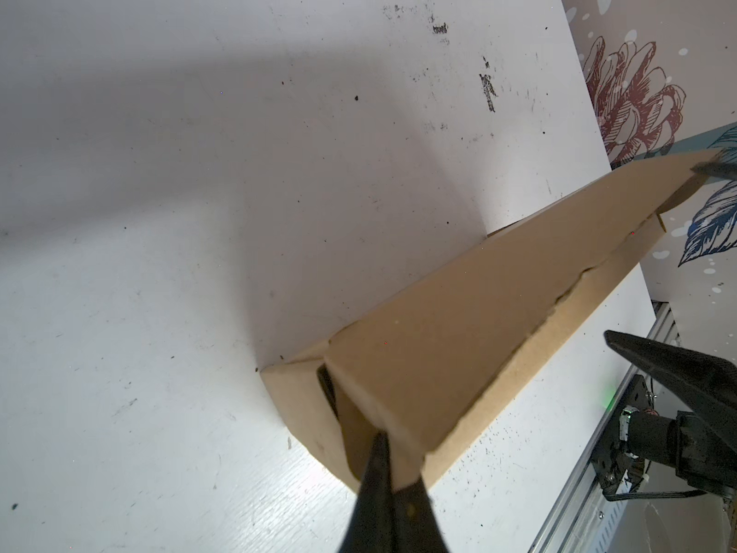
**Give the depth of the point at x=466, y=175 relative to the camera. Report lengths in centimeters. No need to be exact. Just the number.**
36

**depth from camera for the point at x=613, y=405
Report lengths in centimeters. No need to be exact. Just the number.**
48

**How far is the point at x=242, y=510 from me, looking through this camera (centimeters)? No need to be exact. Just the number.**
23

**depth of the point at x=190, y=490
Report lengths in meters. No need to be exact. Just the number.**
0.21

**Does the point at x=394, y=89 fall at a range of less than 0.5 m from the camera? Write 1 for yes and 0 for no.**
1

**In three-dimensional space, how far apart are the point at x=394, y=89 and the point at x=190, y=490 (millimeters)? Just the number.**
359

